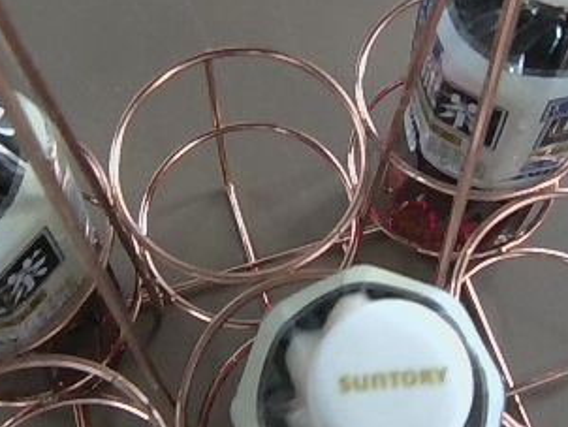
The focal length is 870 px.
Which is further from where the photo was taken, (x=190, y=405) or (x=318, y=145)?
(x=318, y=145)

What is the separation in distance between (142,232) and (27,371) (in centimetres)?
7.3

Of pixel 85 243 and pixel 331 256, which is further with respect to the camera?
pixel 331 256

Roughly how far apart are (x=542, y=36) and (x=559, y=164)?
0.078 meters

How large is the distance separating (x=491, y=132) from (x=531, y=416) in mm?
153

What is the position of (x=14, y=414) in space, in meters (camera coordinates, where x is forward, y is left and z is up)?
(0.375, 0.112, -0.084)

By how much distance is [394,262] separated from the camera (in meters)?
0.400

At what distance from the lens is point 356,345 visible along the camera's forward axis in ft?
0.582

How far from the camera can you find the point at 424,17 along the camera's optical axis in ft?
0.887

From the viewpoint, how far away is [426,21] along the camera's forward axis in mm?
259

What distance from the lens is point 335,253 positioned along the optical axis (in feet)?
1.320

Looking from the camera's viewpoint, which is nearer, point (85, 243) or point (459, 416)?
point (459, 416)

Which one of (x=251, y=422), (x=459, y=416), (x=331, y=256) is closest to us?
(x=459, y=416)

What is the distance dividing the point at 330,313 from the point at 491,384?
56 mm

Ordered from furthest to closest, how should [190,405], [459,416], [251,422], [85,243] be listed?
1. [190,405]
2. [85,243]
3. [251,422]
4. [459,416]

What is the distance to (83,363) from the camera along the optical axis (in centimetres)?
31.7

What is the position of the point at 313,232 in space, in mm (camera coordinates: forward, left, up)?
(408, -14, -9)

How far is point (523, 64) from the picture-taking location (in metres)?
0.240

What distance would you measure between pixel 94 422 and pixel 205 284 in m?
0.073

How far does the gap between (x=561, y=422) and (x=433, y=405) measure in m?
0.224

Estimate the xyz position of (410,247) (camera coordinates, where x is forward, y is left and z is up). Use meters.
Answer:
(0.397, -0.058, -0.015)

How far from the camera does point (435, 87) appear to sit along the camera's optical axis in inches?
10.63

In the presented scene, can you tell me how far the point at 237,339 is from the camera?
0.387 m
